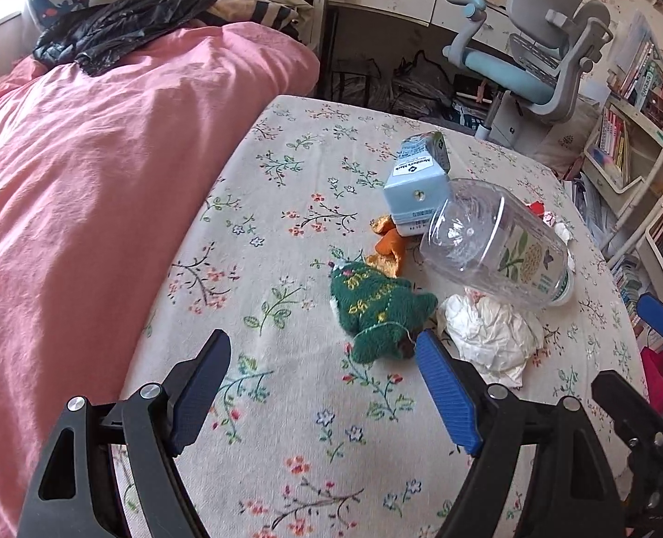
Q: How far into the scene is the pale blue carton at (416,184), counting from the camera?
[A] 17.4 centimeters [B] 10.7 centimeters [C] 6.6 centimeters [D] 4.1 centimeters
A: [A] 17.4 centimeters
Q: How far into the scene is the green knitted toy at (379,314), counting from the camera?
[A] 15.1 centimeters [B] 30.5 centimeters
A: [A] 15.1 centimeters
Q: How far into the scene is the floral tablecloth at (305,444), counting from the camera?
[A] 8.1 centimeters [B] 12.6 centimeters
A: [B] 12.6 centimeters
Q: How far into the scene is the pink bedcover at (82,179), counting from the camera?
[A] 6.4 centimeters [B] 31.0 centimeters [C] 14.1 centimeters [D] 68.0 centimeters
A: [C] 14.1 centimeters
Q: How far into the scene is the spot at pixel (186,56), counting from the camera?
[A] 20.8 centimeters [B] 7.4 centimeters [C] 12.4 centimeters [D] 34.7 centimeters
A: [D] 34.7 centimeters
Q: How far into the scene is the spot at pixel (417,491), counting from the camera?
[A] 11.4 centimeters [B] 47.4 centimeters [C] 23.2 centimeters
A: [A] 11.4 centimeters
